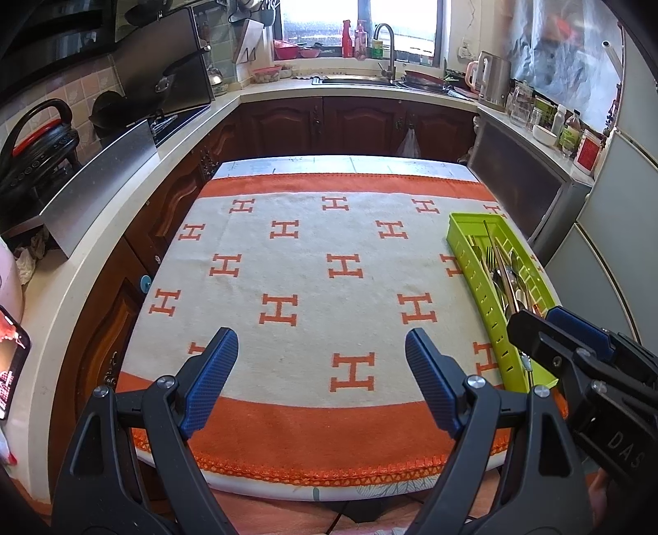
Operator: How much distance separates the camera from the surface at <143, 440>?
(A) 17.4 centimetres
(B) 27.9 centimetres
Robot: (A)
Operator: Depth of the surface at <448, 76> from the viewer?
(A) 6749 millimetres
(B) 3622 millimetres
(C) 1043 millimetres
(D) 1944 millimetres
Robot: (C)
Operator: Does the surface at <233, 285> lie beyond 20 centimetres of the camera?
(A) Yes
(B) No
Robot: (A)
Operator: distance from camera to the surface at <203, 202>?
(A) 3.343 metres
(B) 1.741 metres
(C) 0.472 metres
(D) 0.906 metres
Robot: (C)
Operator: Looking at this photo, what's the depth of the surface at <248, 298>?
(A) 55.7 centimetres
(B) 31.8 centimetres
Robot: (B)
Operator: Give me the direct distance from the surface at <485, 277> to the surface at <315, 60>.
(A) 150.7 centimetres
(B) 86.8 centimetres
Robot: (A)
